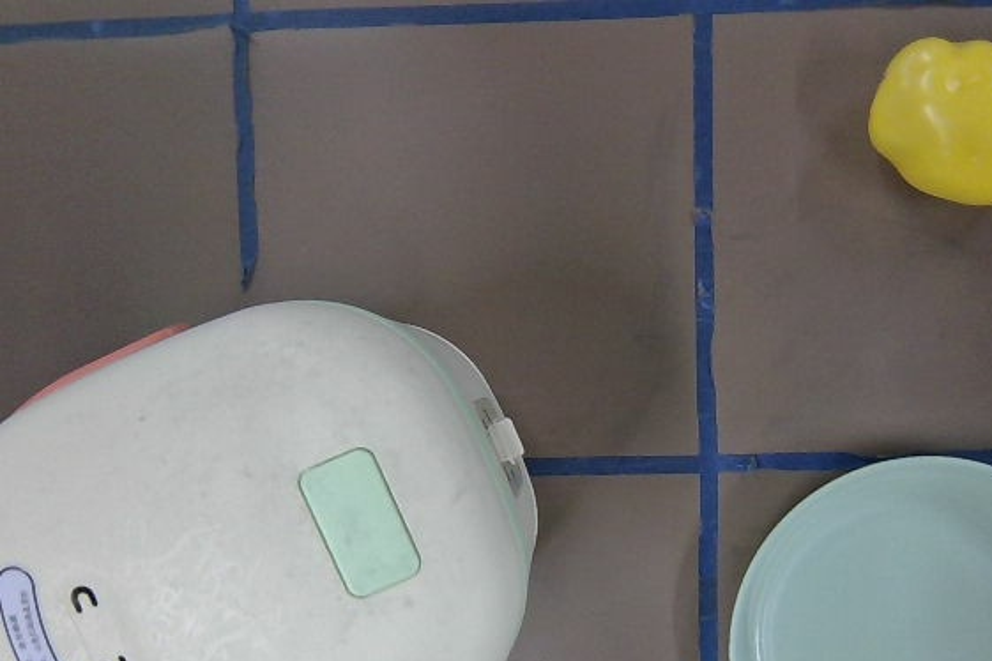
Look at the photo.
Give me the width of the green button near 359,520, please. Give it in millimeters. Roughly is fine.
26 mm
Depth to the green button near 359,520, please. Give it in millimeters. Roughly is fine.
262 mm
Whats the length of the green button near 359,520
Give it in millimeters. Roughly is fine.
44 mm
